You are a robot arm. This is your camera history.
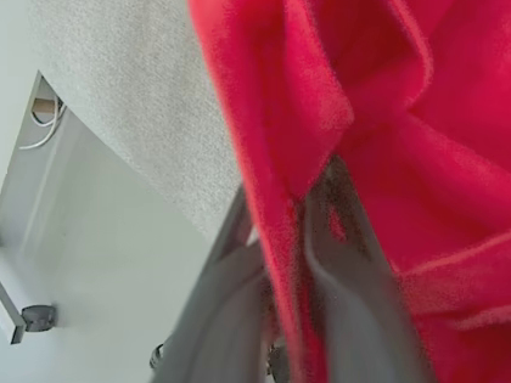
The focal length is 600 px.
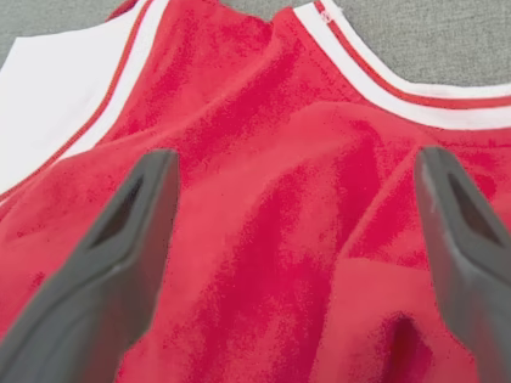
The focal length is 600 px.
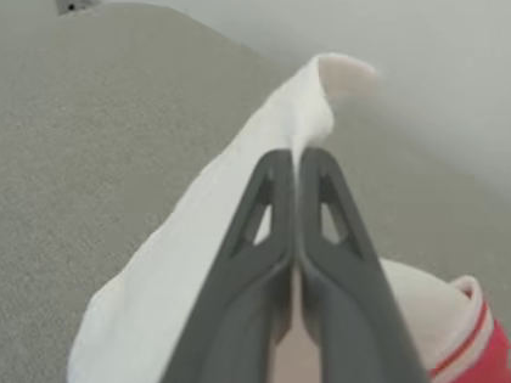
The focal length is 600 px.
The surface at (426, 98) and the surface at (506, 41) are 0.12 m apart.
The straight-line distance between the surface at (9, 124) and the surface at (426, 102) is 0.37 m.
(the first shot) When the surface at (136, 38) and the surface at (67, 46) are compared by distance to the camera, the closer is the surface at (136, 38).
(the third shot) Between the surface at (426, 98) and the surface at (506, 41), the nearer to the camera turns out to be the surface at (506, 41).
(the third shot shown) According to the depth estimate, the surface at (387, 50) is 0.59 m from the camera.
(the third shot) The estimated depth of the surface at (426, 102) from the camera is 0.57 m.
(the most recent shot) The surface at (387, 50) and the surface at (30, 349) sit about 0.43 m from each other.
